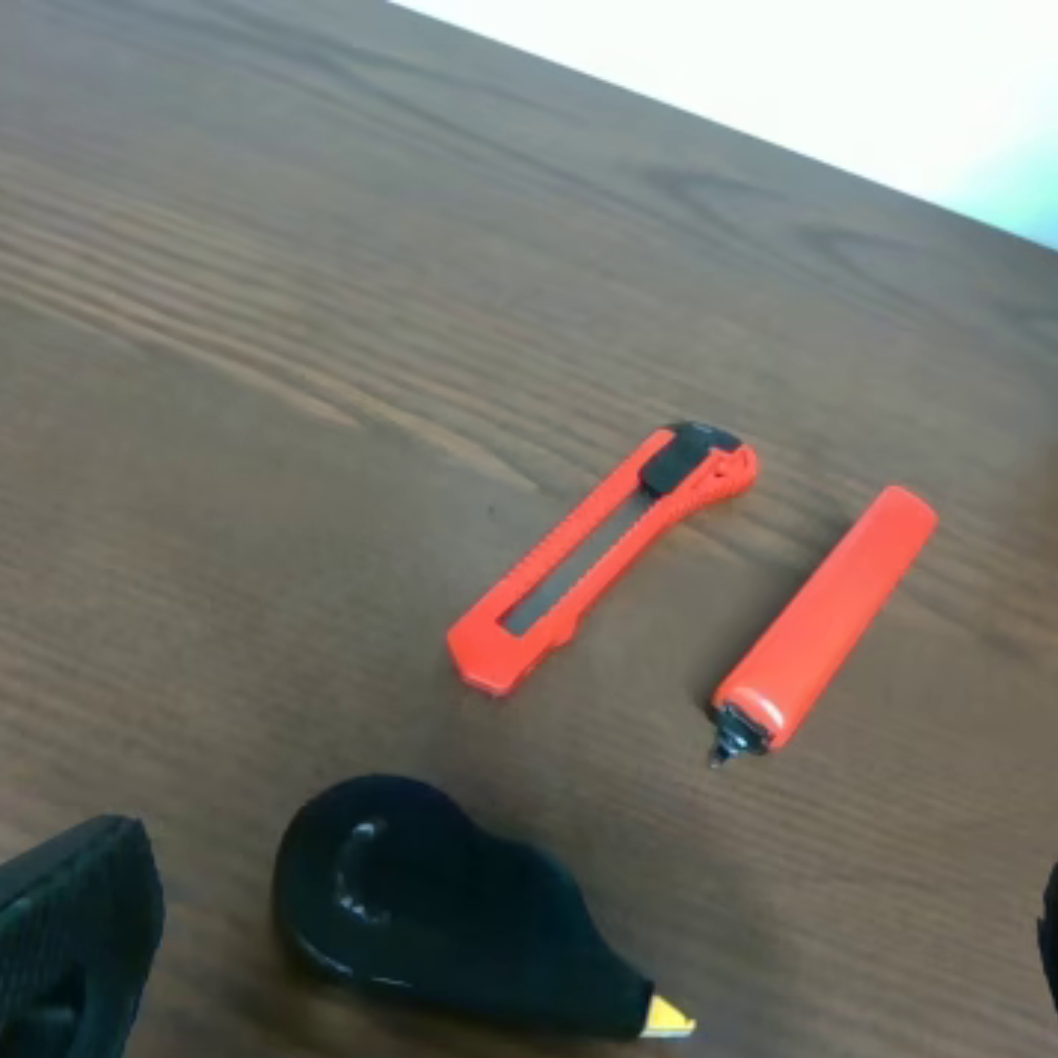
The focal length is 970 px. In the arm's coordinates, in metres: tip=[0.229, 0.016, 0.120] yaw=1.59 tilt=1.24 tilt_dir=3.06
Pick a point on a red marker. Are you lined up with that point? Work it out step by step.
Red marker: at (777, 680)
Going straight down, the gripper lands: below the image
Gap right in the image ≈ 0.079 m
Gap up in the image ≈ 0.109 m
Image right, in the arm's axes = (cos(yaw), sin(yaw)) = (cos(1.59), sin(1.59)) = (-0.019, 1.000)
Image up, in the arm's axes = (-sin(yaw), cos(yaw)) = (-1.000, -0.019)
Move = gap right × image right + gap up × image up = 0.079 × (-0.019, 1.000) + 0.109 × (-1.000, -0.019) = (-0.111, 0.077) m
New position = tip + move = (0.229, 0.016) + (-0.111, 0.077) = (0.118, 0.093) m
Length of the move = √((-0.111)² + 0.077²) = 0.135 m
Lined up (within 0.02 m)? 0.135 ≥ 0.02, so no
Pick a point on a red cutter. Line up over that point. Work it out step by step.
Red cutter: at (691, 463)
Going straight down, the gripper lands: below the image
Gap right in the image ≈ 0.066 m
Gap up in the image ≈ 0.203 m
Image right, in the arm's axes = (cos(yaw), sin(yaw)) = (cos(1.59), sin(1.59)) = (-0.019, 1.000)
Image up, in the arm's axes = (-sin(yaw), cos(yaw)) = (-1.000, -0.019)
Move = gap right × image right + gap up × image up = 0.066 × (-0.019, 1.000) + 0.203 × (-1.000, -0.019) = (-0.204, 0.062) m
New position = tip + move = (0.229, 0.016) + (-0.204, 0.062) = (0.025, 0.078) m
Length of the move = √((-0.204)² + 0.062²) = 0.213 m
Lined up before the move (within 0.02 m)? 0.213 ≥ 0.02, so no
